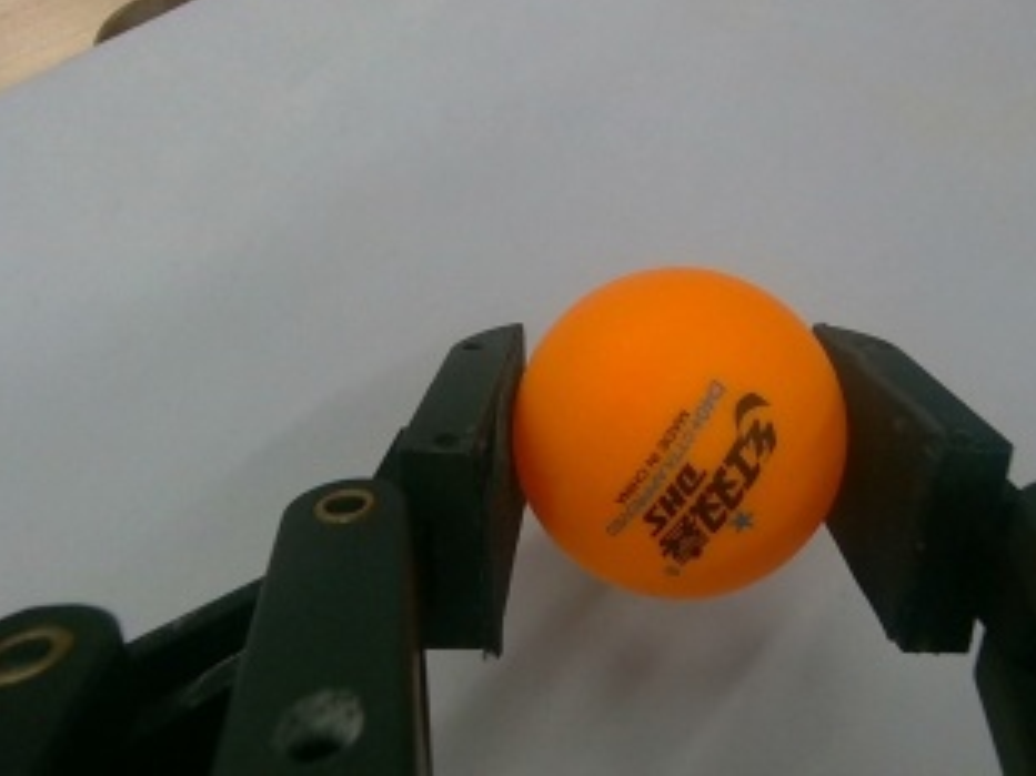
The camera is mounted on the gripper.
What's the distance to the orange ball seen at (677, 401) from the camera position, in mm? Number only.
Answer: 82
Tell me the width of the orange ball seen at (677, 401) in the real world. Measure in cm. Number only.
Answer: 4.1
